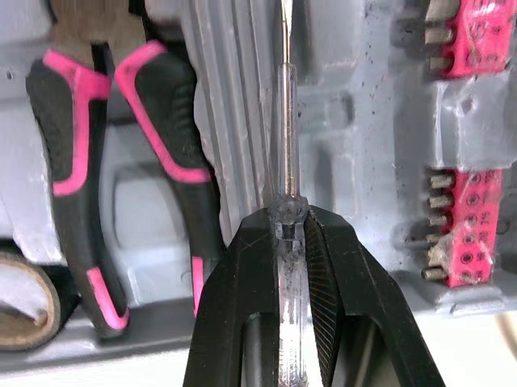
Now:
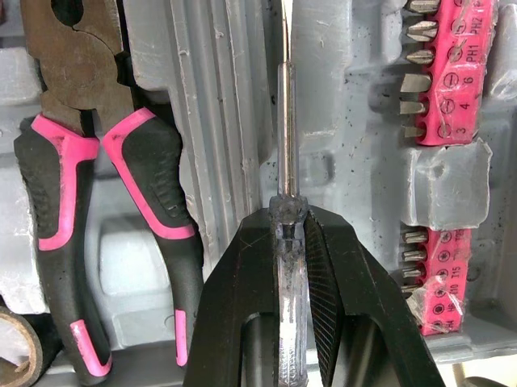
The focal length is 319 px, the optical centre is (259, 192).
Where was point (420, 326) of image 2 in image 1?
[447, 278]
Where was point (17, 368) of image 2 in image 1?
[35, 321]
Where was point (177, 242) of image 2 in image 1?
[192, 186]
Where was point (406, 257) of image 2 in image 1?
[432, 204]
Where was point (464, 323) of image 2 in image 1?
[494, 274]
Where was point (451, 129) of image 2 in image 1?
[481, 56]
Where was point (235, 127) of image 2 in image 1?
[251, 59]
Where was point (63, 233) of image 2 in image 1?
[77, 175]
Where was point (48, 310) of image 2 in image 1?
[64, 260]
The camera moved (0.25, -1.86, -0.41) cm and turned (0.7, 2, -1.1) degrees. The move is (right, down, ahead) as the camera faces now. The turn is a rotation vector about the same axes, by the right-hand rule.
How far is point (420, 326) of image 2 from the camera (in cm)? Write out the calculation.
In image 1: (447, 278)
Lens distortion: small
With the camera's turn undone = (447, 278) rotated by (-0.7, -2, 1.1) degrees = (431, 284)
Parallax in y = 284 − 326 = -42 px
Pixels from centre = 284 − 192 = 92 px
Depth = (focal length × move down − pixels from centre × move ahead) / parallax = (319 × (-1.86) − 92 × (-0.41)) / (-42) = (-593.34 − (-37.72)) / (-42) = -555.62 / (-42) = 13.2 cm
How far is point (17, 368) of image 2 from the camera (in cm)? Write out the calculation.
In image 1: (35, 321)
Lens distortion: small
With the camera's turn undone = (35, 321) rotated by (-0.7, -2, 1.1) degrees = (14, 324)
Parallax in y = 324 − 368 = -44 px
Pixels from centre = 324 − 192 = 132 px
Depth = (focal length × move down − pixels from centre × move ahead) / parallax = (319 × (-1.86) − 132 × (-0.41)) / (-44) = (-593.34 − (-54.12)) / (-44) = -539.22 / (-44) = 12.3 cm
